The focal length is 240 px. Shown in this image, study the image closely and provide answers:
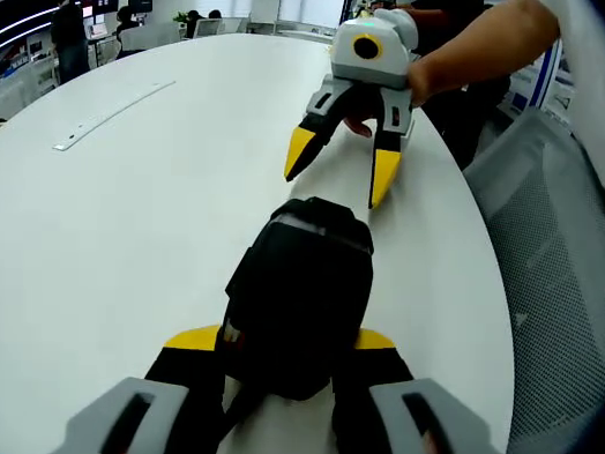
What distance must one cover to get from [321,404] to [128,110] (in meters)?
0.453

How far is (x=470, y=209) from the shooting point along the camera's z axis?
26.5cm

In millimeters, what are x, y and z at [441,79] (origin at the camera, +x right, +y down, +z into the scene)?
(192, -196, 245)

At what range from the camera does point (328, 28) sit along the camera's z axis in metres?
3.945

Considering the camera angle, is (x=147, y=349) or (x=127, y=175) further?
(x=127, y=175)

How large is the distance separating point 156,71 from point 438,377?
771mm

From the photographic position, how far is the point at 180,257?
0.504 feet

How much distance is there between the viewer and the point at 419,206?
0.798ft

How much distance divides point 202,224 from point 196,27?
12.357ft

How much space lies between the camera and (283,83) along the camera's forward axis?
450 mm

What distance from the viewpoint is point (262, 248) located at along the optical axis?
2.75 inches

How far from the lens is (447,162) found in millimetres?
346

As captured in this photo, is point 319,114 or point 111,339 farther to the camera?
point 319,114

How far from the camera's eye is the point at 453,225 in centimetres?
23.3

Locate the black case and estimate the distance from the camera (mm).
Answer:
[300, 295], 69 mm

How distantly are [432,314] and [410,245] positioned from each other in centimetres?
6.6

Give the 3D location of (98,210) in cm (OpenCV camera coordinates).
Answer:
(-18.0, -1.2, 15.9)
